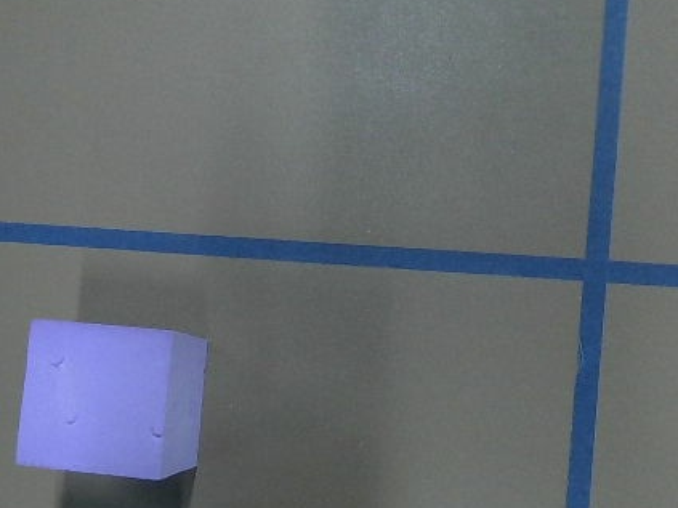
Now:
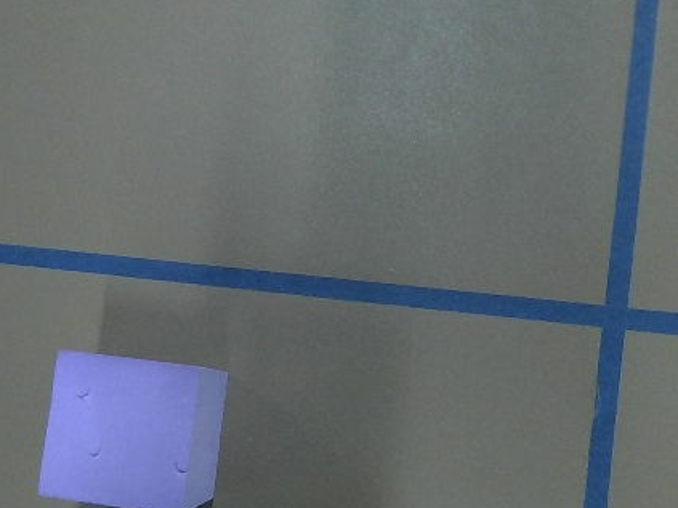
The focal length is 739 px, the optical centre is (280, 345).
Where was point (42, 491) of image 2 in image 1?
[19, 460]
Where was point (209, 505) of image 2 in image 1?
[192, 473]
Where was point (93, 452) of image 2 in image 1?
[70, 419]
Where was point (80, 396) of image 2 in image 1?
[56, 364]
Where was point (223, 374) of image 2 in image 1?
[202, 340]
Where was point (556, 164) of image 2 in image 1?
[532, 118]
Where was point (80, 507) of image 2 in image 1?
[64, 480]
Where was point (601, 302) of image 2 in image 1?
[581, 255]
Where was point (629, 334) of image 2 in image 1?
[610, 286]
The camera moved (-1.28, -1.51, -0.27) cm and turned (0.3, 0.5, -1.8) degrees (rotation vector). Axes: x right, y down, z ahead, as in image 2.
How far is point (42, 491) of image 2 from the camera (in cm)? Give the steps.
Same point in image 1: (19, 460)
Lens distortion: small
Corrected for the turn = (19, 460) rotated by (-0.3, -0.5, 1.8) degrees = (8, 456)
Disparity in y = 456 - 491 = -35 px
Pixels from centre = 456 - 345 = 111 px
Depth = (focal length * move down - pixels from centre * move ahead) / disparity = (739 * (-1.51) - 111 * (-0.27)) / (-35) = (-1115.89 - (-29.97)) / (-35) = -1085.92 / (-35) = 31.0 cm
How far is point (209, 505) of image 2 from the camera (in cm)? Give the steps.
Same point in image 1: (192, 473)
Lens distortion: small
Corrected for the turn = (192, 473) rotated by (-0.3, -0.5, 1.8) degrees = (181, 474)
Disparity in y = 474 - 505 = -31 px
Pixels from centre = 474 - 345 = 129 px
Depth = (focal length * move down - pixels from centre * move ahead) / disparity = (739 * (-1.51) - 129 * (-0.27)) / (-31) = (-1115.89 - (-34.83)) / (-31) = -1081.06 / (-31) = 34.9 cm
